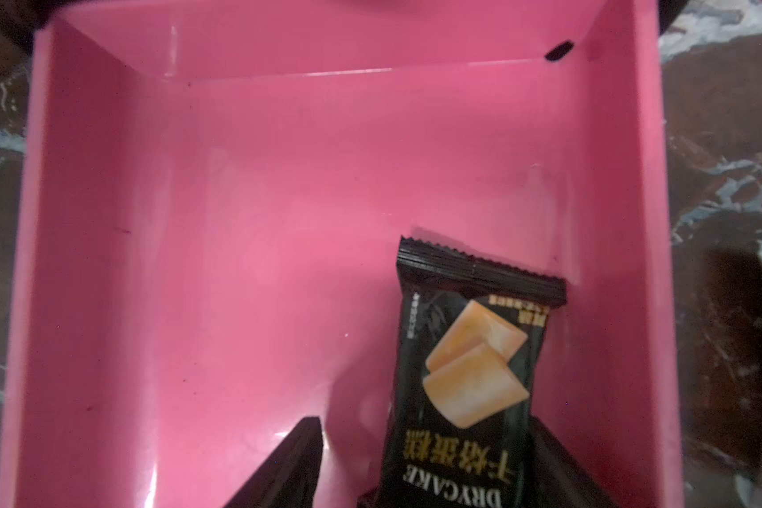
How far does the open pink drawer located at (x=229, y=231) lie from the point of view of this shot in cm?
Around 11.2 cm.
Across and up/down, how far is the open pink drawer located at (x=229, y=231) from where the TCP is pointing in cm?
Left by 7.1 cm, up by 4.8 cm.
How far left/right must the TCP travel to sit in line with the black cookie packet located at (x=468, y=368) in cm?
Right by 1.4 cm.
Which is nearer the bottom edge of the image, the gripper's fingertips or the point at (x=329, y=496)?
The point at (x=329, y=496).
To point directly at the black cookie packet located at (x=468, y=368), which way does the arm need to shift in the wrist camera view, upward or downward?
Up.
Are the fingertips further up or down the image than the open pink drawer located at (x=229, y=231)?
Down.
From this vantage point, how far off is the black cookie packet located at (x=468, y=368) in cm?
Around 8.5 cm.
